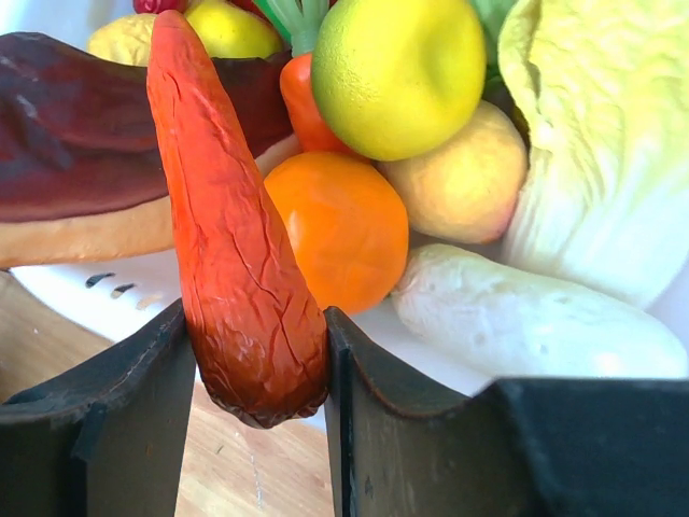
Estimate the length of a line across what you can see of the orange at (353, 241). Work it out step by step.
Physical size: about 7.6 cm
Edge pixels: (317, 152), (378, 301)
Size in pixels = sqrt((378 - 317)^2 + (301 - 152)^2) = 161 px
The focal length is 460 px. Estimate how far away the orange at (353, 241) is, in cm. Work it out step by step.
Depth = focal length * physical size / size in pixels = 460 * 7.6 / 161 = 21.7 cm
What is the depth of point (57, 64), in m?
0.16
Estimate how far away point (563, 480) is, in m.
0.03
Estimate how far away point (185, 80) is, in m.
0.14
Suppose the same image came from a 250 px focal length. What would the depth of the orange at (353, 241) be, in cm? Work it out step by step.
Depth = focal length * physical size / size in pixels = 250 * 7.6 / 161 = 11.8 cm
